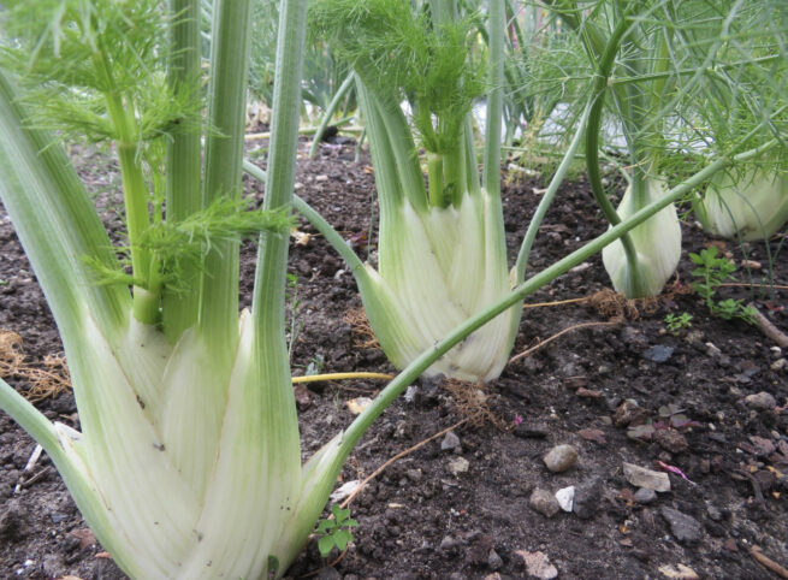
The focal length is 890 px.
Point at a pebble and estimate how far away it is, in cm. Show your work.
Pixel: (646, 478)
Edge pixels: (624, 471), (669, 485)
Size in the image = √((669 - 624)² + (485 - 471)²) = 47 px
Actual size ≈ 2.7 cm
Distance from the camera = focal length · actual size / size in the image = 890 · 2.7 / 47 = 51.1 cm
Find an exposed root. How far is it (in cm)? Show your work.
Pixel: (396, 459)
Edge pixels: (339, 504), (467, 419)
Size in the image = √((467 - 339)² + (504 - 419)²) = 154 px
Actual size ≈ 8.7 cm
Distance from the camera = focal length · actual size / size in the image = 890 · 8.7 / 154 = 50.3 cm
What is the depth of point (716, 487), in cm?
50.9
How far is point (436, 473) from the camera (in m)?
0.51
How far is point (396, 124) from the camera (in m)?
0.57
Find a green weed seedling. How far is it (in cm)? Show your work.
Pixel: (712, 280)
Edge pixels: (700, 250), (734, 318)
Size in the image = √((734 - 700)² + (318 - 250)²) = 76 px
Actual size ≈ 5.7 cm
Distance from the camera = focal length · actual size / size in the image = 890 · 5.7 / 76 = 66.8 cm
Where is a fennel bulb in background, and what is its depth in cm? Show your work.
Pixel: (440, 284)
Edge pixels: (431, 207), (452, 376)
Size in the image = √((452 - 431)² + (376 - 207)²) = 170 px
Actual size ≈ 11.3 cm
Distance from the camera = focal length · actual size / size in the image = 890 · 11.3 / 170 = 59.2 cm
